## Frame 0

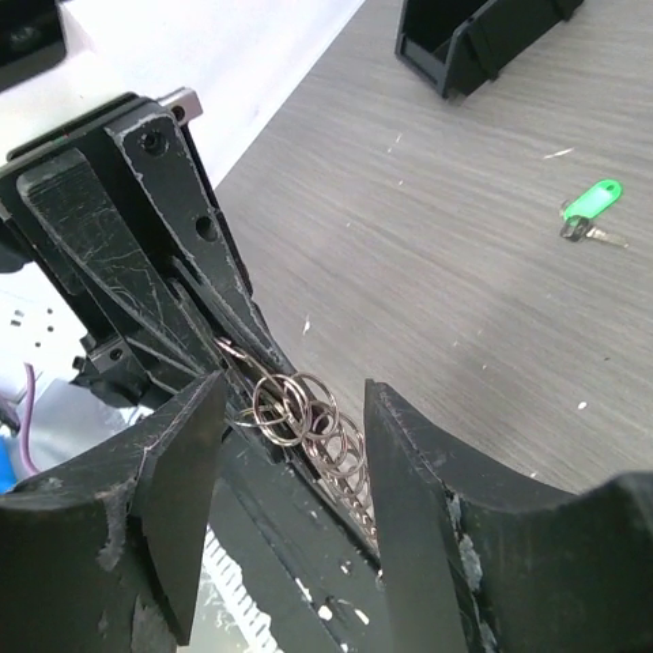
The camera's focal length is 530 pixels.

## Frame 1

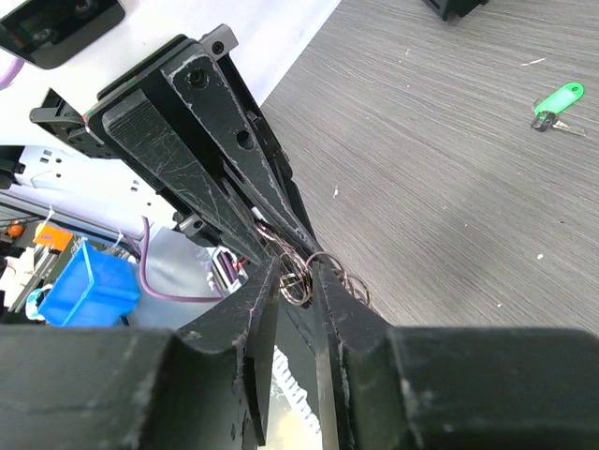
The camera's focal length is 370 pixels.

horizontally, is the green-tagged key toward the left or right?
Right.
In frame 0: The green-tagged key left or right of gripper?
Right.
